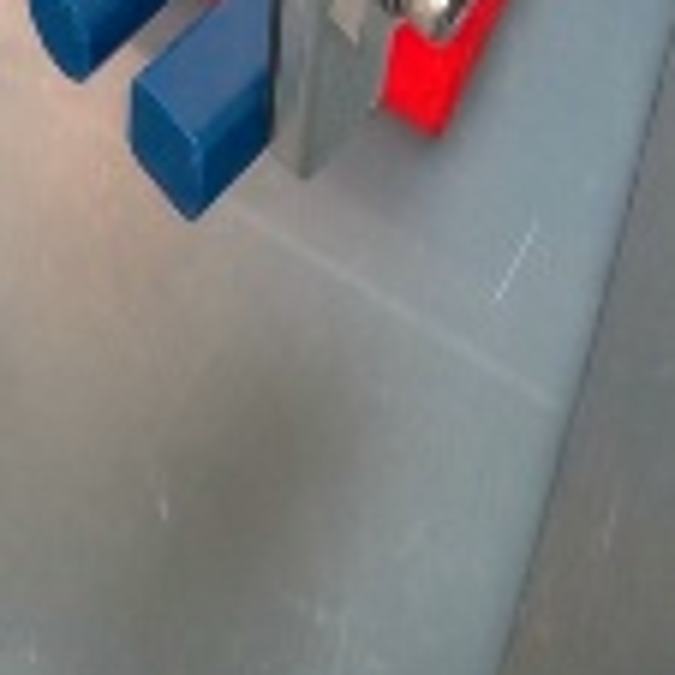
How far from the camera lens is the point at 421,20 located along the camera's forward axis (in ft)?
0.35

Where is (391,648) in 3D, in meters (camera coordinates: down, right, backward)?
(0.058, 0.012, -0.247)

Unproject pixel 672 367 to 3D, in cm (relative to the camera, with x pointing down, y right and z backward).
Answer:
(0.5, 8.5, -26.3)

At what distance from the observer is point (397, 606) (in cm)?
25.2

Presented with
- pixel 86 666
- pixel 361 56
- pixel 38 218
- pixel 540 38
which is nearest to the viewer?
pixel 361 56

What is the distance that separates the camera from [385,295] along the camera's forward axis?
28.8 centimetres

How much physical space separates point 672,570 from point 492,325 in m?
0.08

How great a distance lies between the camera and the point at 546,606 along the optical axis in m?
0.24

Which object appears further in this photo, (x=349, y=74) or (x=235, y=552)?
(x=235, y=552)

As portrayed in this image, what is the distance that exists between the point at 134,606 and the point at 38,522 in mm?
30

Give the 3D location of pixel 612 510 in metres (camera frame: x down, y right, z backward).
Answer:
(0.031, 0.066, -0.249)

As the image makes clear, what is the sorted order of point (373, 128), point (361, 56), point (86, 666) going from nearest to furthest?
point (361, 56), point (86, 666), point (373, 128)

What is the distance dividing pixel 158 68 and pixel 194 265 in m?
0.15

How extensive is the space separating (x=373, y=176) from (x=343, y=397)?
0.06 m

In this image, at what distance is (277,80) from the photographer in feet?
0.41

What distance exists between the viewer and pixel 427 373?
0.28m

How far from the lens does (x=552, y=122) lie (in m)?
0.33

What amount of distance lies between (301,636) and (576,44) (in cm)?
19.2

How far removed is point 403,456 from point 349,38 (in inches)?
6.49

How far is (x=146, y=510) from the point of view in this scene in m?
0.25

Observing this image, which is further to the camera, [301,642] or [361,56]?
[301,642]

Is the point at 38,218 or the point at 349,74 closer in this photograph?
the point at 349,74

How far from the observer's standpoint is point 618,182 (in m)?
0.32
